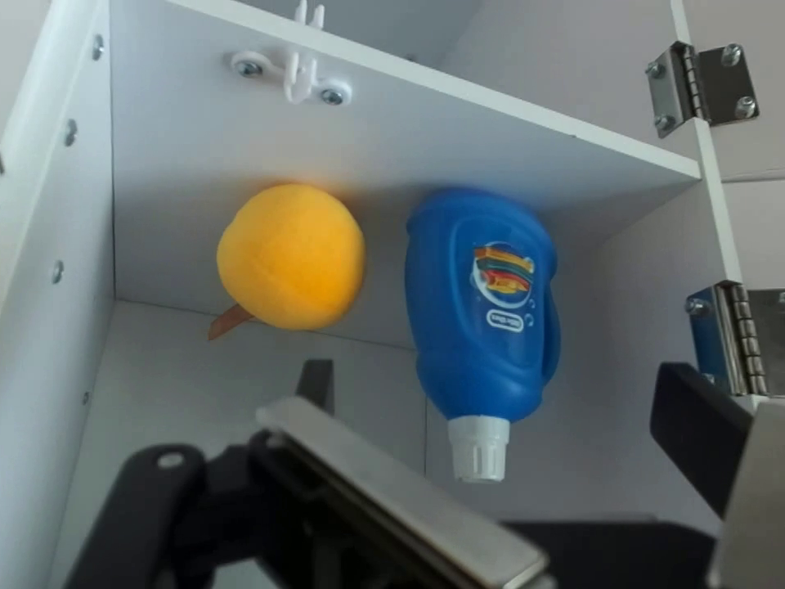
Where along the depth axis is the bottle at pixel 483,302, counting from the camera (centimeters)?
24.5 centimeters

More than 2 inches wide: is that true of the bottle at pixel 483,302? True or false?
True

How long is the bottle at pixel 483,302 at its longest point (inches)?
4.9 inches

